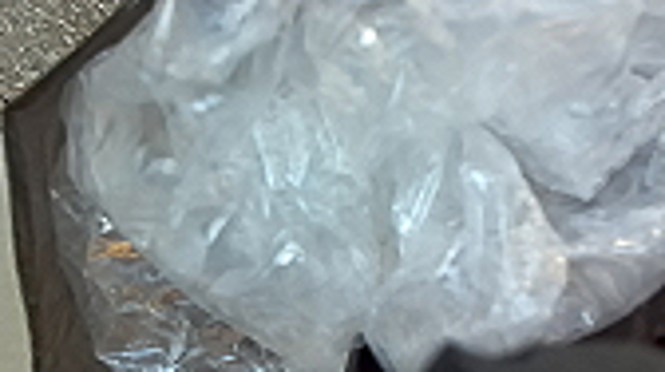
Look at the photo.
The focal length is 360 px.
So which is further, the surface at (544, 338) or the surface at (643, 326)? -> The surface at (643, 326).
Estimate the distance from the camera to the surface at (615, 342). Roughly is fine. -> 15 centimetres.
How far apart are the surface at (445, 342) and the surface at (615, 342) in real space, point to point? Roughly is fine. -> 8 centimetres.
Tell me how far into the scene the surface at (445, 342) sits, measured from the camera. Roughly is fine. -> 12 centimetres.
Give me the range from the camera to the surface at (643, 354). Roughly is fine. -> 7 centimetres.
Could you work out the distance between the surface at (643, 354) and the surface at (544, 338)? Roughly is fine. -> 6 centimetres.
